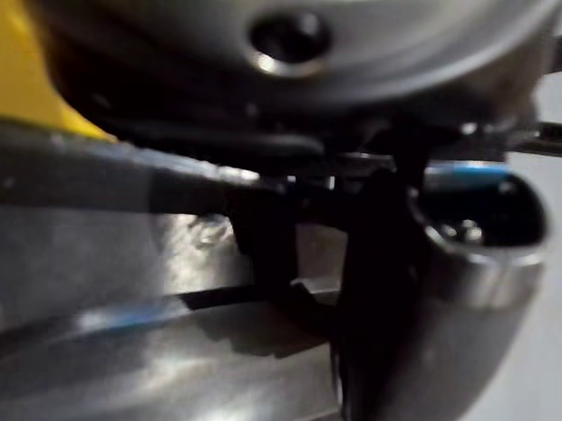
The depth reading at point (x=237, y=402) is 4.0 in.
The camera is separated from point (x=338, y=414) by 4.3 in.
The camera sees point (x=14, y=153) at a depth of 3.0 in.
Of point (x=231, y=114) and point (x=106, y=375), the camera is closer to point (x=231, y=114).
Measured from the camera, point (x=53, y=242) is 3.7 in away.
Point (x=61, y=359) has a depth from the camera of 3.3 in.
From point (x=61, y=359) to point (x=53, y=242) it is 1.5 in.
